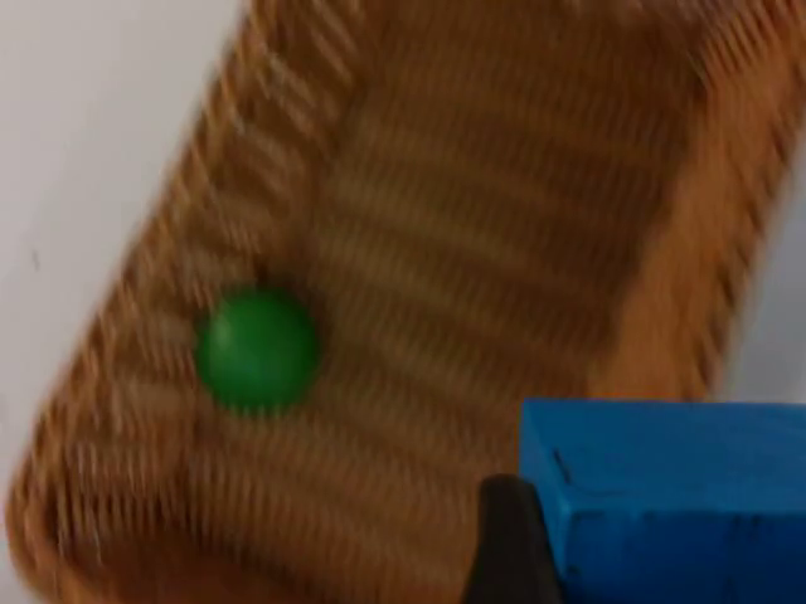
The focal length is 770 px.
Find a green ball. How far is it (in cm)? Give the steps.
Location: (258, 349)
Edge pixels: (194, 350), (320, 350)
Span in the image = 320 - 194 = 126 px
Physical span: about 4.4 cm
Distance from the camera = focal length * physical span / span in the image = 770 * 4.4 / 126 = 26.9 cm
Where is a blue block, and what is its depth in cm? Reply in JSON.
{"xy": [668, 497], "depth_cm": 10.2}
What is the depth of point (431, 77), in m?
0.309
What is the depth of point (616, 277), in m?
0.290
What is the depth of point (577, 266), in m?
0.292
